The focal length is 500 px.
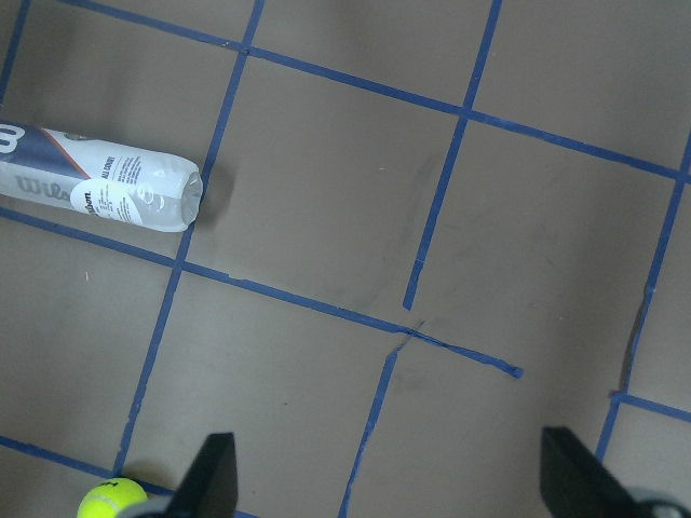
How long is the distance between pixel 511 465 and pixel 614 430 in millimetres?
115

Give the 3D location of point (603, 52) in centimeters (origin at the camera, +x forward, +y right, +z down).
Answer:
(52.2, 26.7, -21.8)

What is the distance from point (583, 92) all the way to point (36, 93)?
0.580 m

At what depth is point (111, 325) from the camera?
1.755 feet

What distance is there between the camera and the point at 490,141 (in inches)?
20.67

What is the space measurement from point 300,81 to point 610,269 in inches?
14.96

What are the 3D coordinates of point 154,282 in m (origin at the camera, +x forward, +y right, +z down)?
(0.534, -0.204, 0.023)

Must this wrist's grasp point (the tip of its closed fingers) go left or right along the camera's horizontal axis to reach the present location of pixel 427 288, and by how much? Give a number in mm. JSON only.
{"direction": "right", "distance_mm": 72}

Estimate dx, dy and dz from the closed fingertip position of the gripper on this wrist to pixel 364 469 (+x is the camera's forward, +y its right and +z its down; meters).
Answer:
(0.371, 0.006, 0.164)

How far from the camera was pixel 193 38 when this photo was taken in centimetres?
53.0

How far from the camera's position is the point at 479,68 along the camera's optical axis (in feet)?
1.721

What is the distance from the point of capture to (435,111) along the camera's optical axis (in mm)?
526

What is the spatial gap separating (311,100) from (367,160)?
86 mm

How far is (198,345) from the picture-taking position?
1.750ft

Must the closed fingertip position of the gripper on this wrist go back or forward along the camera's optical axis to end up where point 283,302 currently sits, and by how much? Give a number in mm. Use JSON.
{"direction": "forward", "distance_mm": 371}

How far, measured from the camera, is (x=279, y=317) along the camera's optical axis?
531mm

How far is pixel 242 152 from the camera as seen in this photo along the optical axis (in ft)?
1.740

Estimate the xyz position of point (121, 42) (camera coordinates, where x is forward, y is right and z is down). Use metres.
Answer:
(0.531, -0.240, -0.232)

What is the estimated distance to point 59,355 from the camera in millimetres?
536

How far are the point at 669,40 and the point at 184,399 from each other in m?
0.636

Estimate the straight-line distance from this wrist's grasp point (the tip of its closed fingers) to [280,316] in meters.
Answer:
0.380

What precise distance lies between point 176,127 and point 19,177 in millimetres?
154
